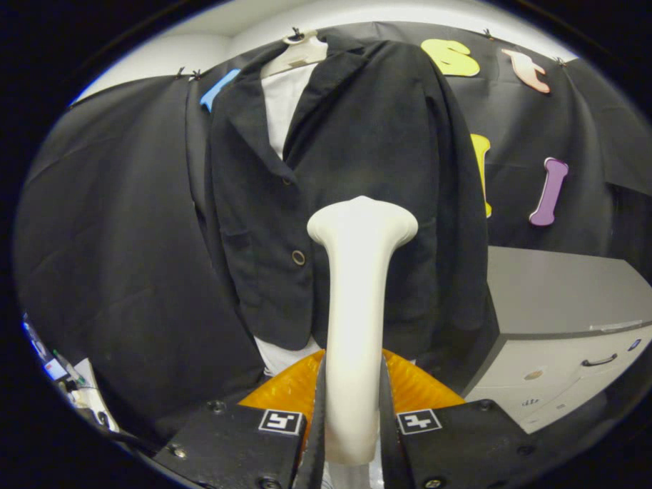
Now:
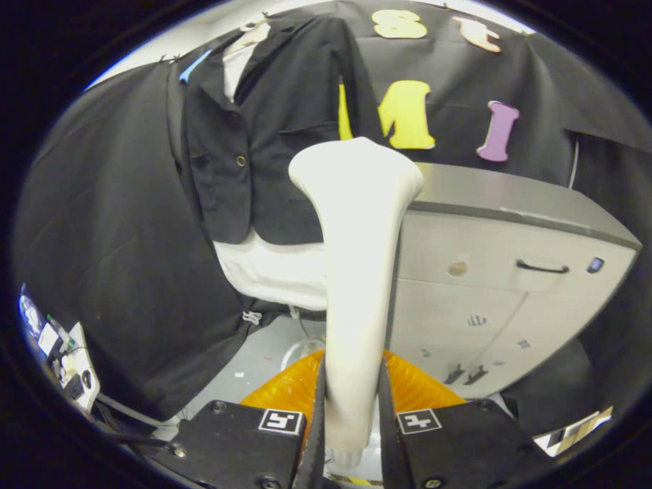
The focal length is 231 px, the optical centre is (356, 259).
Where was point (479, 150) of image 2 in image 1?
[531, 215]
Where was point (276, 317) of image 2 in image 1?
hidden
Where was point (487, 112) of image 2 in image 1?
[542, 171]
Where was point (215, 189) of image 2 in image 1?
[257, 283]
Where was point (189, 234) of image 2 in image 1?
[210, 289]
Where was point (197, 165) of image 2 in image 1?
[232, 246]
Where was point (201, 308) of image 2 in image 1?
[221, 363]
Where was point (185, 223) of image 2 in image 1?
[206, 276]
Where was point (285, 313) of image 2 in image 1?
hidden
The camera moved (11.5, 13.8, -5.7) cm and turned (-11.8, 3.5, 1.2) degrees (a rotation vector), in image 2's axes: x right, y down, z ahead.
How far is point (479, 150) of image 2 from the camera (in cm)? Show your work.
In image 1: (531, 215)
Lens distortion: too large to triangulate
Depth ~ 63.2 cm
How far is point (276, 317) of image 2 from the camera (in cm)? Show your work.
In image 1: hidden, so can't triangulate
Depth ~ 152.9 cm
